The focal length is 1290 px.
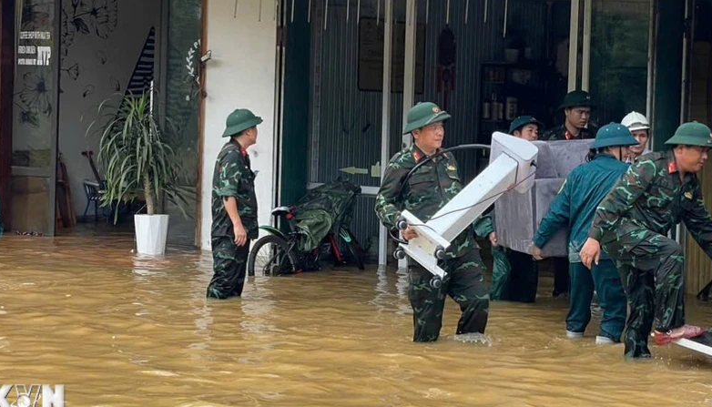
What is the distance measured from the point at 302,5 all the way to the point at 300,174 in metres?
1.73

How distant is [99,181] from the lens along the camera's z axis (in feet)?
53.9

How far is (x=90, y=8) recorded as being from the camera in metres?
16.3

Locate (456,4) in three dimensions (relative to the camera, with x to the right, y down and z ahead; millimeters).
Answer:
(1075, -2130, 13765)

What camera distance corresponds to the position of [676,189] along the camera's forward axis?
27.8 feet

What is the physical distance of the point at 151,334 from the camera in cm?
918

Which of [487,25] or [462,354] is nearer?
[462,354]

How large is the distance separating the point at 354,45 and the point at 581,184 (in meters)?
4.58

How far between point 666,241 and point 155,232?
6.48 metres

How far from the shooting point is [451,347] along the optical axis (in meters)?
8.88

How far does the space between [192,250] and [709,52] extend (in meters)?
5.73

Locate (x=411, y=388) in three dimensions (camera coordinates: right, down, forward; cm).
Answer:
(33, 109, 765)

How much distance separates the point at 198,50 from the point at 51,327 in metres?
6.25

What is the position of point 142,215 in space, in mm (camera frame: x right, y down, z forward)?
(-2210, 123, 13314)

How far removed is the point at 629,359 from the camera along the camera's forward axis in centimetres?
867

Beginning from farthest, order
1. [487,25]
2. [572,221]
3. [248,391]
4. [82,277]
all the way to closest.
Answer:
[487,25]
[82,277]
[572,221]
[248,391]

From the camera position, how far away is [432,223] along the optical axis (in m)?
8.47

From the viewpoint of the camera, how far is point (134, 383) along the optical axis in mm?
7581

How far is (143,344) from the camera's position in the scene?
881 cm

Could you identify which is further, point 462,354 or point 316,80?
point 316,80

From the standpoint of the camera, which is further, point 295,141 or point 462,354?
point 295,141

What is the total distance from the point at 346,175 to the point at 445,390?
6026 millimetres

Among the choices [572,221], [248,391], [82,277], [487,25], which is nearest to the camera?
[248,391]
